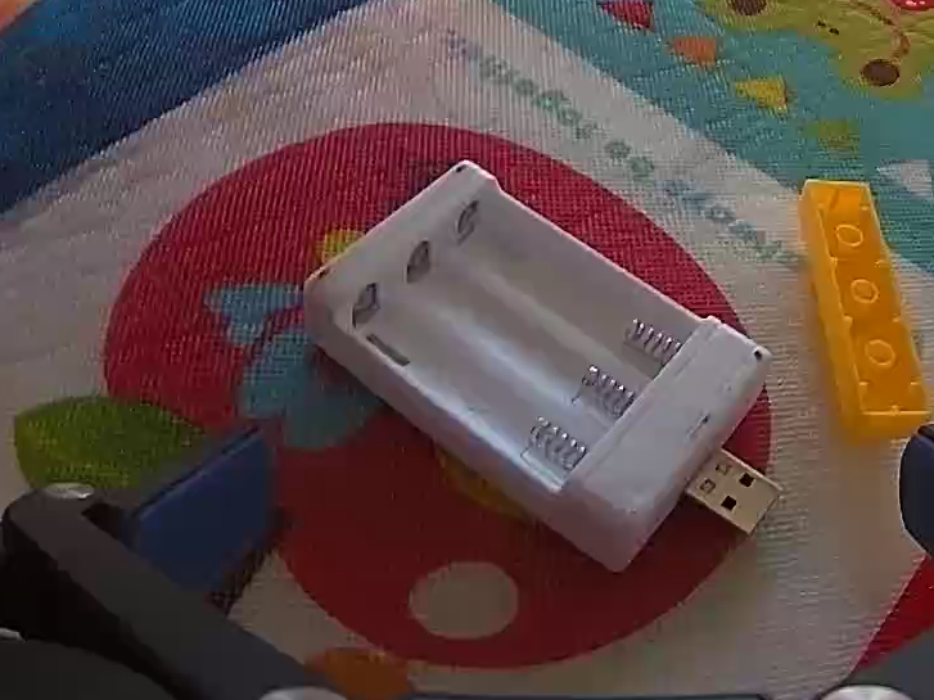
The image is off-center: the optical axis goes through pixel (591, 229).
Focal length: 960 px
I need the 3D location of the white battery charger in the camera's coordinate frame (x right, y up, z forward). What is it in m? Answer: (-0.011, -0.029, 0.182)
